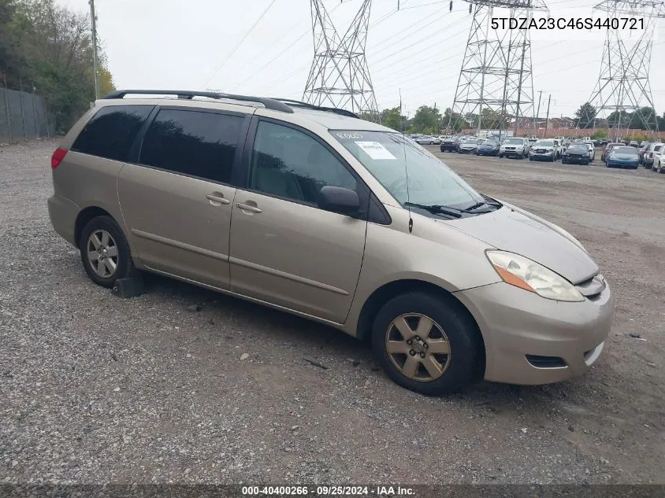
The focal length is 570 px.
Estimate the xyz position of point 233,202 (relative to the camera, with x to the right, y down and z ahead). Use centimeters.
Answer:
(-75, -35, 432)

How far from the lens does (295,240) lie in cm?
404

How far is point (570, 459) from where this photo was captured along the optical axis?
3.14 metres

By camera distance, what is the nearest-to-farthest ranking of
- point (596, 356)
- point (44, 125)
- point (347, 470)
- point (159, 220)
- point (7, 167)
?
point (347, 470) → point (596, 356) → point (159, 220) → point (7, 167) → point (44, 125)

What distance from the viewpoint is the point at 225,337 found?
4.47 meters

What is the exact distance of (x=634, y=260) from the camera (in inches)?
321

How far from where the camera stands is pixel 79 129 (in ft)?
17.9

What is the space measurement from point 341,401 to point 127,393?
52.6 inches

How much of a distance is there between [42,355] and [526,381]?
3237mm

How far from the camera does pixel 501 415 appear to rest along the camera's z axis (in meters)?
3.58

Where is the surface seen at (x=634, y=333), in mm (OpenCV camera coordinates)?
(2718, 758, 5107)

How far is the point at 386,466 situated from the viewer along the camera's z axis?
9.72 feet

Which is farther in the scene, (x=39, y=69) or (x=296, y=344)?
(x=39, y=69)

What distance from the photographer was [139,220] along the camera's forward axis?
4.86 metres

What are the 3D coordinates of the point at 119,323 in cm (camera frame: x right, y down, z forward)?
(-172, 61, 459)

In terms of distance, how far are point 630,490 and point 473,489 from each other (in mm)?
821

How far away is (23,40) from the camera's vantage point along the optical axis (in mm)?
35548

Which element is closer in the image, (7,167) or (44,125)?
(7,167)

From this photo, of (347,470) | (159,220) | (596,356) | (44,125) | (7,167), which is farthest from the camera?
(44,125)

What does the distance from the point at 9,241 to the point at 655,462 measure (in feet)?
23.1

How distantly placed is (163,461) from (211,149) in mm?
2542

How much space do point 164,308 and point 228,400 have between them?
5.69 feet
